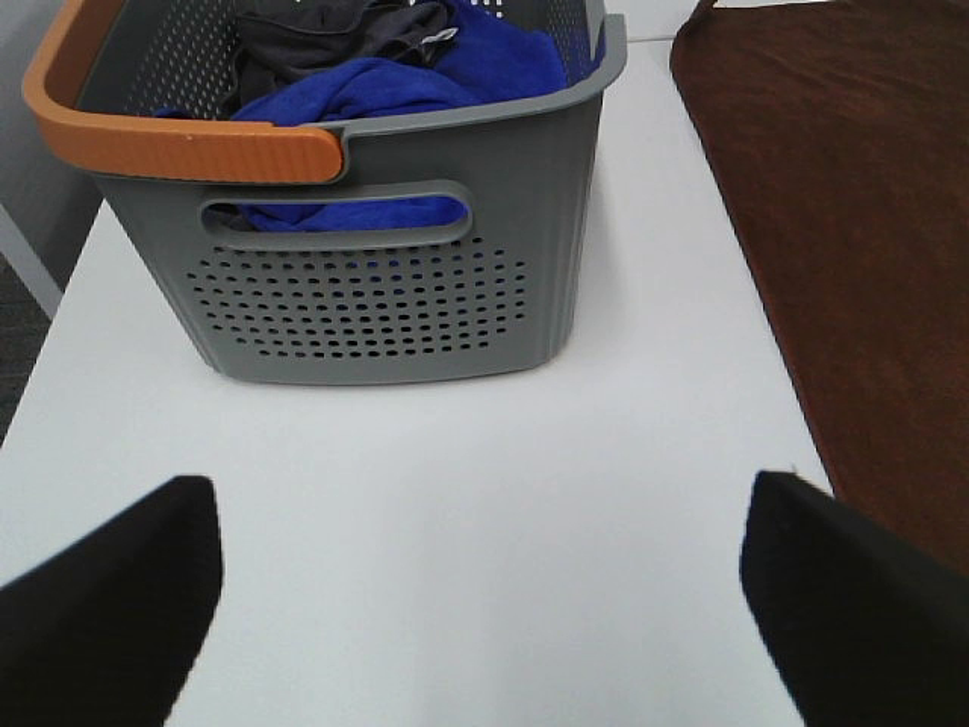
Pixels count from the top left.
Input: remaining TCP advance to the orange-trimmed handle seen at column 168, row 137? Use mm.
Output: 210 millimetres
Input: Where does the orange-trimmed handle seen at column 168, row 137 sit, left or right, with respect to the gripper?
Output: Left
